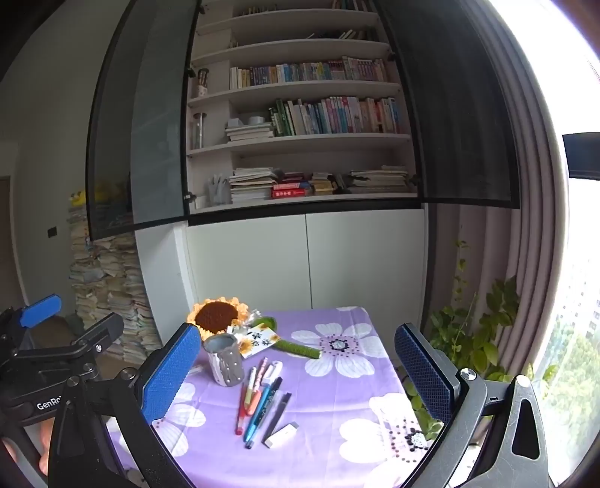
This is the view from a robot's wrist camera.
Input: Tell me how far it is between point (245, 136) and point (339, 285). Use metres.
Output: Straight line: 0.767 m.
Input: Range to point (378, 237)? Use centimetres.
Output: That's 92.7 cm.
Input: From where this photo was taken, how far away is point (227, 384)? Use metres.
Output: About 0.423 m.
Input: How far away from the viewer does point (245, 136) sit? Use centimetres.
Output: Its depth is about 88.8 cm.
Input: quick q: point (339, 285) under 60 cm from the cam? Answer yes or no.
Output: no
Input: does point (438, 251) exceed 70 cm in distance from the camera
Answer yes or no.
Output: yes
